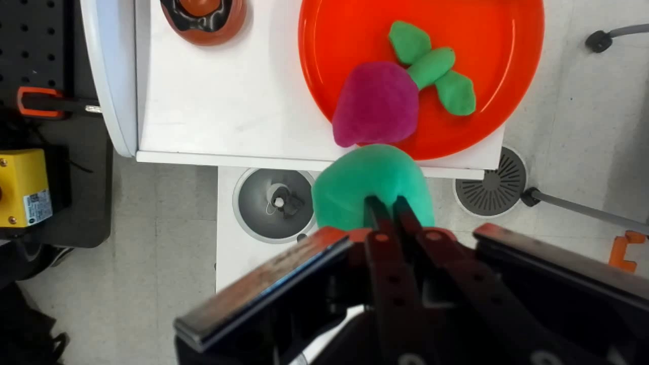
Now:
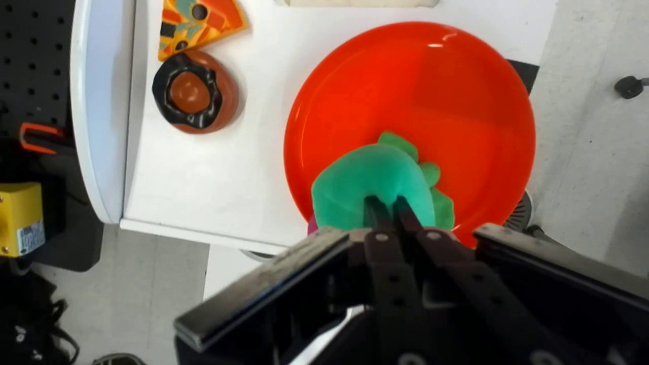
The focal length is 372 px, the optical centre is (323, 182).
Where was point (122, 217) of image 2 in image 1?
[138, 149]
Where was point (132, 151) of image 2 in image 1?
[141, 76]
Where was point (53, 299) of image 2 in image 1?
[54, 334]
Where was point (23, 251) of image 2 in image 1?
[31, 221]
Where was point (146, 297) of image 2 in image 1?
[151, 316]
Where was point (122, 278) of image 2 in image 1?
[124, 300]
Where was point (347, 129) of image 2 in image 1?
[358, 24]
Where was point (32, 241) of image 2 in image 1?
[40, 210]
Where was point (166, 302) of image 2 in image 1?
[172, 319]
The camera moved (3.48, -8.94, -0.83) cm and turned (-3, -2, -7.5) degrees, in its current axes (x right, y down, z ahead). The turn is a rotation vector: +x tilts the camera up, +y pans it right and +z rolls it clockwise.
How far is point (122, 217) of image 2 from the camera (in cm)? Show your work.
In image 1: (138, 149)
Lens distortion: small
Corrected for the turn = (138, 149) rotated by (3, 2, 7.5) degrees = (160, 107)
Parallax in y = 107 - 217 = -110 px
Pixels from centre = 107 - 182 = -75 px
Depth = (focal length · move down - pixels from centre · move ahead) / parallax = (372 · (-8.94) - (-75) · (-0.83)) / (-110) = (-3325.68 - 62.25) / (-110) = -3387.93 / (-110) = 30.8 cm
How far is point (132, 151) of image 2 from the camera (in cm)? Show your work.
In image 1: (141, 76)
Lens distortion: small
Corrected for the turn = (141, 76) rotated by (3, 2, 7.5) degrees = (170, 34)
Parallax in y = 34 - 151 = -117 px
Pixels from centre = 34 - 182 = -148 px
Depth = (focal length · move down - pixels from centre · move ahead) / parallax = (372 · (-8.94) - (-148) · (-0.83)) / (-117) = (-3325.68 - 122.84) / (-117) = -3448.52 / (-117) = 29.5 cm
